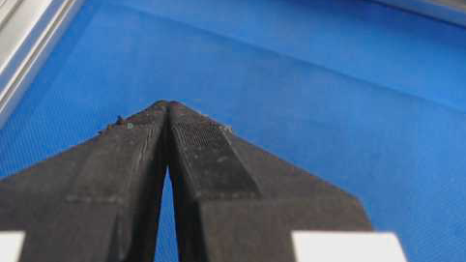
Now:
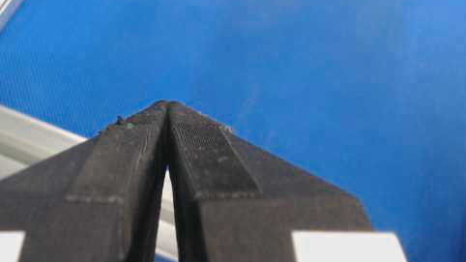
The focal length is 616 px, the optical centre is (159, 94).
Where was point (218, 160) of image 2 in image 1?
on the gripper
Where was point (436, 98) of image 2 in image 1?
out of view
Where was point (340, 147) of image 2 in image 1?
out of view
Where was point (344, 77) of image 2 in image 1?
out of view
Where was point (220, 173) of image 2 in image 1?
on the gripper
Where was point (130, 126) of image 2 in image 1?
on the gripper
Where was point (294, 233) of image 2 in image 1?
on the gripper
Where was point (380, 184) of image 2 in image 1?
out of view
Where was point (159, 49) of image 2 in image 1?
out of view
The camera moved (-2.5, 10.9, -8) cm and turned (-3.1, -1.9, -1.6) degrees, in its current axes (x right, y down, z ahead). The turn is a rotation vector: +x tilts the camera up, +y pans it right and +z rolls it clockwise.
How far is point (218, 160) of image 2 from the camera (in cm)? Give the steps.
Match in image 1: it moves with the camera, so can't triangulate
Depth ≈ 9.8 cm
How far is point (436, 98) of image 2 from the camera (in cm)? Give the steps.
Match in image 1: out of view, so can't triangulate
Depth ≈ 26.6 cm
